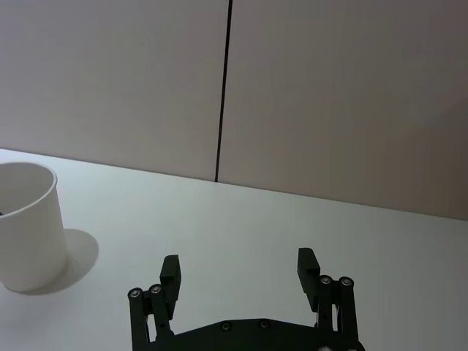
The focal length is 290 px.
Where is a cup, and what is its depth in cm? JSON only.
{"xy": [26, 229], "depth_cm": 27.9}
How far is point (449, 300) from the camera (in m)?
0.36
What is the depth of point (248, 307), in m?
0.33
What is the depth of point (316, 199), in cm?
48.3
